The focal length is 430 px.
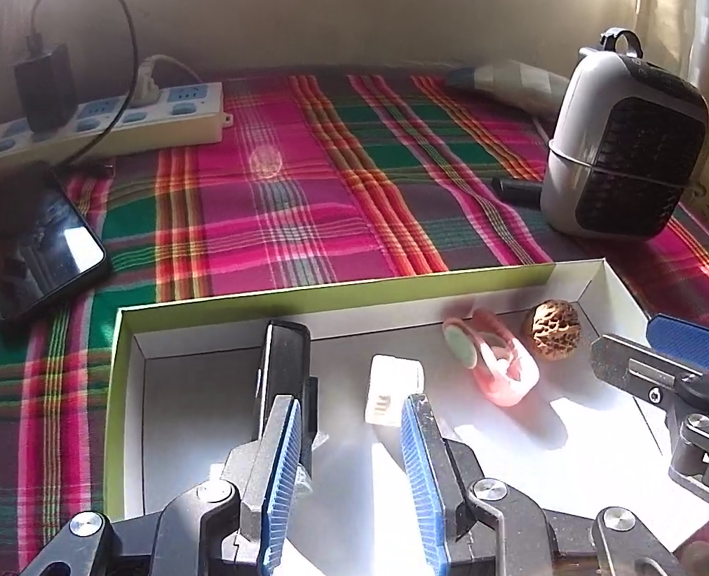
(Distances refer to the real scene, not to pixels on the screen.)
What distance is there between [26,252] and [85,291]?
0.186 ft

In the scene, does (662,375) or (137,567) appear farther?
(662,375)

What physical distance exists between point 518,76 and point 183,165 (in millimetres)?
350

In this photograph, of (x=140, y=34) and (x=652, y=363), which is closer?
(x=652, y=363)

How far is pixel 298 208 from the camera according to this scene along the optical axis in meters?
0.26

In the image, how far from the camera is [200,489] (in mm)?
78

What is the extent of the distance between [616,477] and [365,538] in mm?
121

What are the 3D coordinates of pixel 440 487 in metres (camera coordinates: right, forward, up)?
(0.018, 0.082, -0.041)

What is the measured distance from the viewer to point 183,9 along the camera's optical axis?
35.5cm

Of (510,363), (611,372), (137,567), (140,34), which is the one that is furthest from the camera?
(140,34)

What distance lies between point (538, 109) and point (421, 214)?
0.25m

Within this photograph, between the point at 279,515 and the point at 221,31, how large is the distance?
1.512ft

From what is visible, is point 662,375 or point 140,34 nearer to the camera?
point 662,375

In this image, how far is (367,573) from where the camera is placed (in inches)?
5.15

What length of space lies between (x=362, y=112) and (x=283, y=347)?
28.7 cm

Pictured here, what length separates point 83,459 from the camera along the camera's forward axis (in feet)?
0.47

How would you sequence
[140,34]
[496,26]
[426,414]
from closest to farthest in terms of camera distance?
1. [426,414]
2. [140,34]
3. [496,26]

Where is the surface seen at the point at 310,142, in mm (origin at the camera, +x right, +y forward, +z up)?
(-35, 329, 116)

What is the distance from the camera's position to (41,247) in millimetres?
210

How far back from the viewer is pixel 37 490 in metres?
0.13

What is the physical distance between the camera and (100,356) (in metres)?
0.18

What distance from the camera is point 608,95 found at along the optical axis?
0.660 ft

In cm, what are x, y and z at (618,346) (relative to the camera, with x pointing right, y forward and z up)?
(10.0, 14.1, -2.1)
